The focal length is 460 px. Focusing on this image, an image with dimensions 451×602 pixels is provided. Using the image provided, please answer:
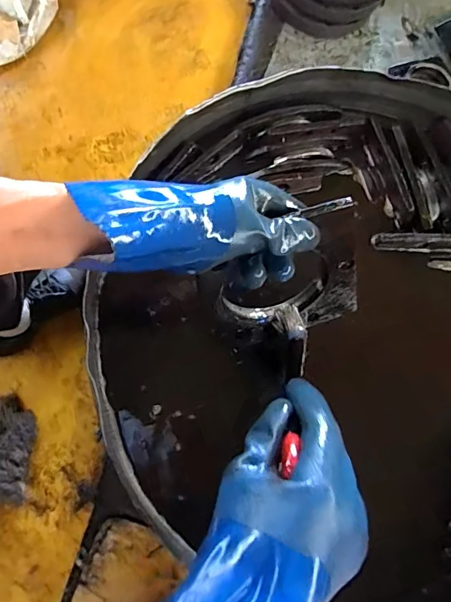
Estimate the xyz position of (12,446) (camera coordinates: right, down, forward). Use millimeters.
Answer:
(-356, 235, 787)

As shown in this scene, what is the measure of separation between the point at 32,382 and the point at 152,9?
915mm

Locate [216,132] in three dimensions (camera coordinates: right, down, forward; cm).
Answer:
(-1.2, -22.5, 58.7)

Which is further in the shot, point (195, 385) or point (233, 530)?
point (195, 385)

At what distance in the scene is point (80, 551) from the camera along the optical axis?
2.616ft

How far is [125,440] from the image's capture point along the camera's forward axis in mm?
493

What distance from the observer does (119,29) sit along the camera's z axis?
1046 millimetres

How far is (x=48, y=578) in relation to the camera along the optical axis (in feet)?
2.551

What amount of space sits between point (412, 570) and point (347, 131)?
0.479 metres

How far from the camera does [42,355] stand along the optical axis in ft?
2.821

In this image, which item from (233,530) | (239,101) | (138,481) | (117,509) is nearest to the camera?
(233,530)

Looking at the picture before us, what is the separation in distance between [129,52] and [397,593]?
110.5 centimetres

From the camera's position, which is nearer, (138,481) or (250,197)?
(250,197)

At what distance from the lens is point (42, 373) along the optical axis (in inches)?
33.67

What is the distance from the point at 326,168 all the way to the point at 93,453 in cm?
61.1

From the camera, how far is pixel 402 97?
56.4cm

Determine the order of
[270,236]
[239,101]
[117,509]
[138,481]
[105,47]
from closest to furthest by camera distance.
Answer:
[270,236] → [138,481] → [239,101] → [117,509] → [105,47]

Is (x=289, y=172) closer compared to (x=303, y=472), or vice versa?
(x=303, y=472)

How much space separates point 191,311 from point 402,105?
379mm

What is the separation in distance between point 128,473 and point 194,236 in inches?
10.95

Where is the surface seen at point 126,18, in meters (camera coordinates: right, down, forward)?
(-0.246, -0.701, 1.047)

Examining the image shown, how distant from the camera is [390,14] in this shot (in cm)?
104.4

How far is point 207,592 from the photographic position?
0.935 ft
